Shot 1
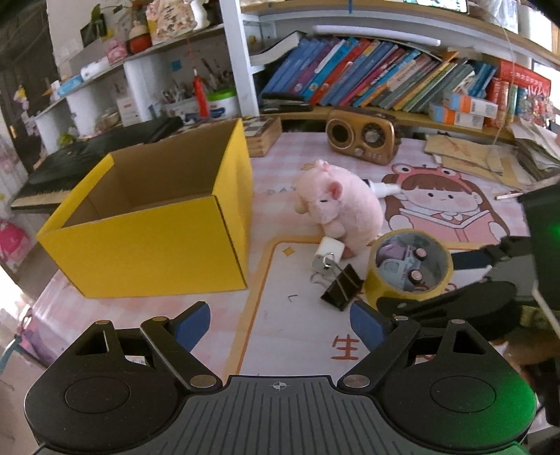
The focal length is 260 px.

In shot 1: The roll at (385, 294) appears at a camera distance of 0.209 m.
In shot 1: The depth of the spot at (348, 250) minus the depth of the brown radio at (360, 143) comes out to -0.152 m.
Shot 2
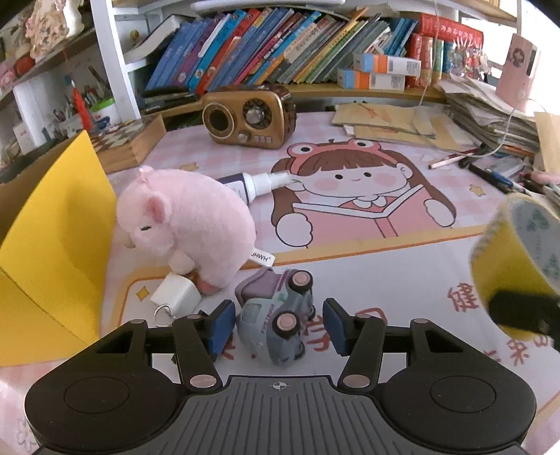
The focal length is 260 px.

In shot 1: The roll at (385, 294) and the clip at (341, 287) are 0.044 m apart.
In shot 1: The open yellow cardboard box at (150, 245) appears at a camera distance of 0.217 m.
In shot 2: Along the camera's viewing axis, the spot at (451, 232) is 0.223 m out.
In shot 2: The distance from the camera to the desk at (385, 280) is 0.195 m.
